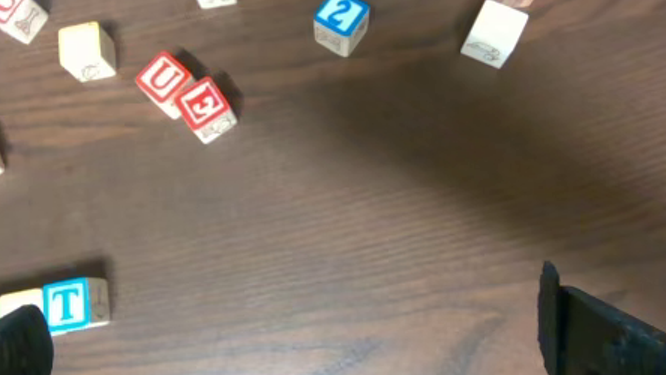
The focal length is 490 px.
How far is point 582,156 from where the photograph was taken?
1.134 feet

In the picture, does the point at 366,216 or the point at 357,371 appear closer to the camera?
the point at 357,371

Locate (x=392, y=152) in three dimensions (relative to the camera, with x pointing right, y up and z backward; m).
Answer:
(0.041, 0.025, -0.346)

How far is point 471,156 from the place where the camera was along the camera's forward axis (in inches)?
13.60

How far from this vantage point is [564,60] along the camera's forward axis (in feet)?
1.185

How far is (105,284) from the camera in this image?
12.70 inches

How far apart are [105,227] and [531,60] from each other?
328 mm

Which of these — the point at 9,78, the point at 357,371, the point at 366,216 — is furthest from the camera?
the point at 9,78

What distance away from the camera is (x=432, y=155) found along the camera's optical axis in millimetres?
345

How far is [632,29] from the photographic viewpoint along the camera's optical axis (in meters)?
0.367

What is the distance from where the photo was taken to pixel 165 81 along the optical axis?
12.78 inches

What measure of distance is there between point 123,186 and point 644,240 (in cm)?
35.3

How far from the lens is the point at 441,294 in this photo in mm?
325

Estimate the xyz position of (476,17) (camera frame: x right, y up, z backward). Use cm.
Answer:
(10.6, 12.7, -36.8)

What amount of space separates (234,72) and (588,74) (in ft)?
0.836

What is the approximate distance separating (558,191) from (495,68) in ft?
0.317

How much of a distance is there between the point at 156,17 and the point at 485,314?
0.323 m

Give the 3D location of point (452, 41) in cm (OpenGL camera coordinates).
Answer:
(8.7, 10.8, -36.5)

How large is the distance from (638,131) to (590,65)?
0.183ft

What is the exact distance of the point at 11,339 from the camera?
77 mm

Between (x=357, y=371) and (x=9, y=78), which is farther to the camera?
(x=9, y=78)

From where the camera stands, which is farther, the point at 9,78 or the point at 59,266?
the point at 9,78

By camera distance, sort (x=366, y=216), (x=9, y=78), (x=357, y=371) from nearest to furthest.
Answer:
(x=357, y=371)
(x=366, y=216)
(x=9, y=78)
